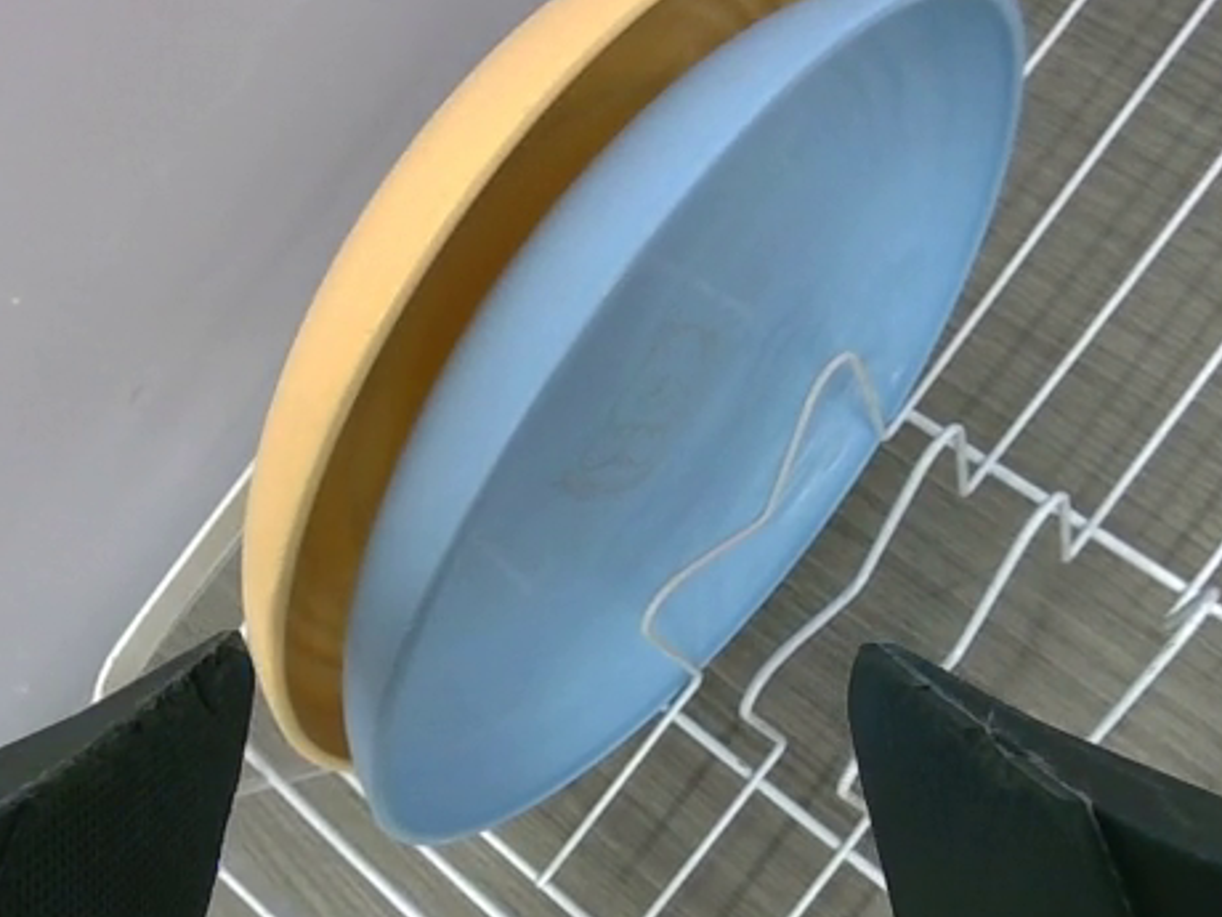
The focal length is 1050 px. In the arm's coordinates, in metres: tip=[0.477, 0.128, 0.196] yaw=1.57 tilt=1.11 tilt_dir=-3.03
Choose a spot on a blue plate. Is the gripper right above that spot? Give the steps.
Blue plate: at (785, 216)
Going straight down, the gripper lands at: (685, 715)
Error right in the image ~ 0.035 m
Error up in the image ~ 0.090 m
Image right, in the arm's axes = (cos(yaw), sin(yaw)) = (cos(1.57), sin(1.57)) = (0.001, 1.000)
Image up, in the arm's axes = (-sin(yaw), cos(yaw)) = (-1.000, 0.001)
Move = error right * image right + error up * image up = 0.035 * (0.001, 1.000) + 0.090 * (-1.000, 0.001) = (-0.090, 0.035) m
New position = tip + move = (0.477, 0.128) + (-0.090, 0.035) = (0.387, 0.163) m
Length of the move = sqrt((-0.090)**2 + 0.035**2) = 0.097 m
Lined up (within 0.02 m)? 0.097 >= 0.02, so no
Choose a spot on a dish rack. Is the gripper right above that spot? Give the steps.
Dish rack: at (1140, 503)
Going straight down, the gripper lands at: (685, 715)
Error right in the image ~ 0.130 m
Error up in the image ~ 0.058 m
Image right, in the arm's axes = (cos(yaw), sin(yaw)) = (cos(1.57), sin(1.57)) = (0.001, 1.000)
Image up, in the arm's axes = (-sin(yaw), cos(yaw)) = (-1.000, 0.001)
Move = error right * image right + error up * image up = 0.130 * (0.001, 1.000) + 0.058 * (-1.000, 0.001) = (-0.058, 0.130) m
New position = tip + move = (0.477, 0.128) + (-0.058, 0.130) = (0.419, 0.258) m
Length of the move = sqrt((-0.058)**2 + 0.130**2) = 0.142 m
Lined up (within 0.02 m)? 0.142 >= 0.02, so no
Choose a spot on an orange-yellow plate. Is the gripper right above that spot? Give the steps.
Orange-yellow plate: at (556, 91)
Going straight down, the gripper lands at: (685, 715)
Error right in the image ~ 0.007 m (measured in the arm's xy plane; from this camera angle, the point appears left of the landing spot)
Error up in the image ~ 0.070 m
Image right, in the arm's axes = (cos(yaw), sin(yaw)) = (cos(1.57), sin(1.57)) = (0.001, 1.000)
Image up, in the arm's axes = (-sin(yaw), cos(yaw)) = (-1.000, 0.001)
Move = error right * image right + error up * image up = 0.007 * (0.001, 1.000) + 0.070 * (-1.000, 0.001) = (-0.070, 0.007) m
New position = tip + move = (0.477, 0.128) + (-0.070, 0.007) = (0.407, 0.135) m
Length of the move = sqrt((-0.070)**2 + 0.007**2) = 0.070 m
Lined up (within 0.02 m)? 0.070 >= 0.02, so no
